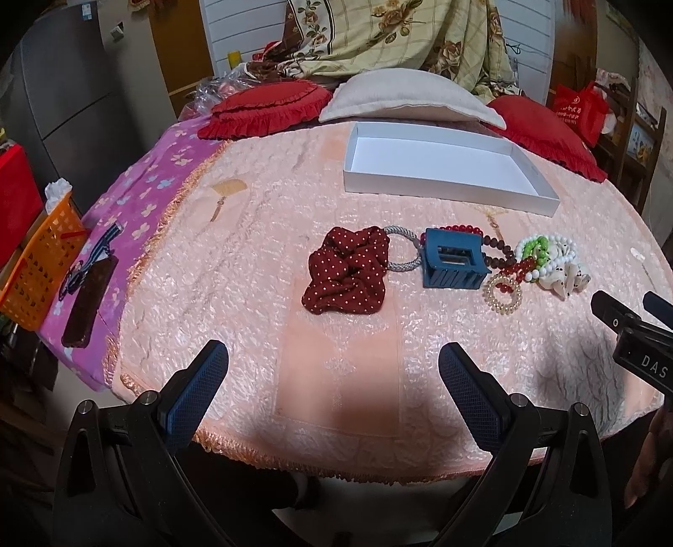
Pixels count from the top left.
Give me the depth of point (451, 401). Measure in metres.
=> Estimated at 0.167m.
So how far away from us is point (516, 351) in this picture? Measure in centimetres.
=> Estimated at 18.2cm.
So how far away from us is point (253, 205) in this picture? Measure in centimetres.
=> 33.9cm, roughly.
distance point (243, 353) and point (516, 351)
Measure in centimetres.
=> ~24.1cm
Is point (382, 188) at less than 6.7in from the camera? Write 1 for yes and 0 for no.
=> 0
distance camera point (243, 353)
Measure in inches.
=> Its depth is about 8.1in.
